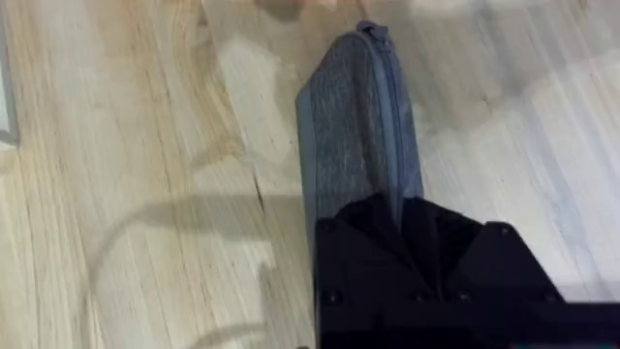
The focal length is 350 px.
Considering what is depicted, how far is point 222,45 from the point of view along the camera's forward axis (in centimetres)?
29.8

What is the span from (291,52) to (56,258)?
243 mm

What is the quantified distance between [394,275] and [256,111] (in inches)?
8.19

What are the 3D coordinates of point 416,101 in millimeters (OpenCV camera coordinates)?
(93, -66, 301)

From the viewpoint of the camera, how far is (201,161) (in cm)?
28.1

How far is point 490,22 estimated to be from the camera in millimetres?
318

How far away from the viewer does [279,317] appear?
266mm

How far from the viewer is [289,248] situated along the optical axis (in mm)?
274

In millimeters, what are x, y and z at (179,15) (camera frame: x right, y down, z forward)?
(-108, -138, 300)

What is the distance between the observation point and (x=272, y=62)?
29.8 centimetres

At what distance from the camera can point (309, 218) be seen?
264 millimetres

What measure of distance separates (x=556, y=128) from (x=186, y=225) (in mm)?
321

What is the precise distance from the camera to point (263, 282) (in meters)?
0.27

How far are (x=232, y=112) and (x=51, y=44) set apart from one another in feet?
0.52

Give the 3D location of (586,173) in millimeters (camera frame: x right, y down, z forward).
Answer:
(238, -4, 300)

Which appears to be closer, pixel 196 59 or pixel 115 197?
pixel 115 197

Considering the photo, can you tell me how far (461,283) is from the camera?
111mm

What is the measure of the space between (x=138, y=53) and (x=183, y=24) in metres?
0.04

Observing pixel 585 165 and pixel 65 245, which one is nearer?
pixel 65 245

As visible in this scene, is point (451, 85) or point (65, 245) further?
point (451, 85)

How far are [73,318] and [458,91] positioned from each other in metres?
0.35
